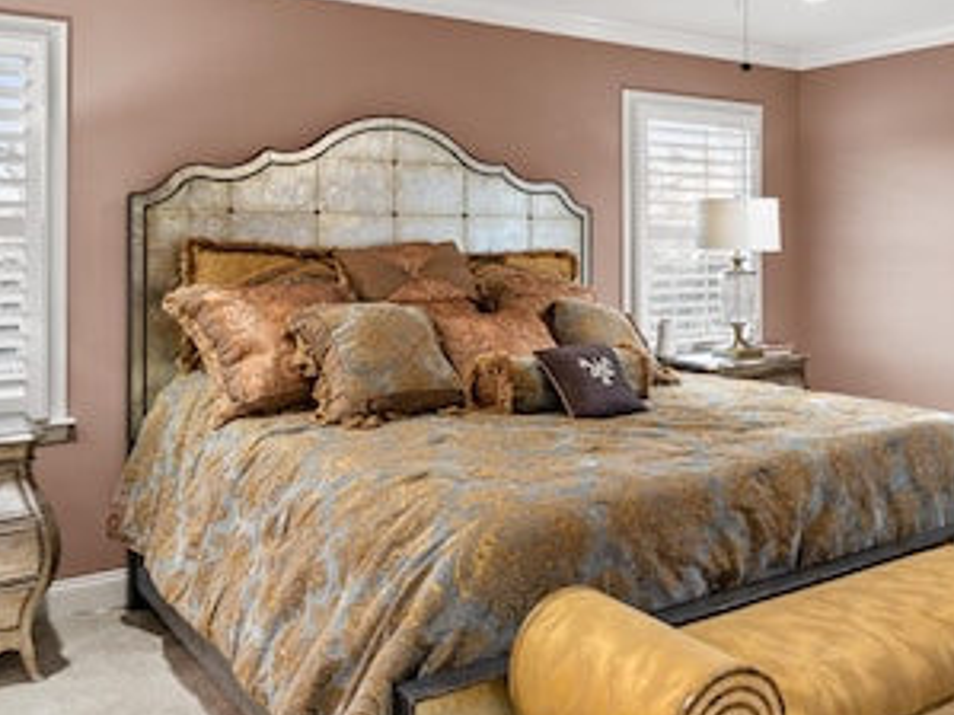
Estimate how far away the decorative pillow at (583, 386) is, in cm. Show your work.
Edge pixels: (542, 376), (642, 376)
Real size ~ 33.7 cm
Size in pixels = 642 - 542 = 100 px
Focal length ~ 980 px
Depth = focal length * real size / size in pixels = 980 * 33.7 / 100 = 330.3 cm
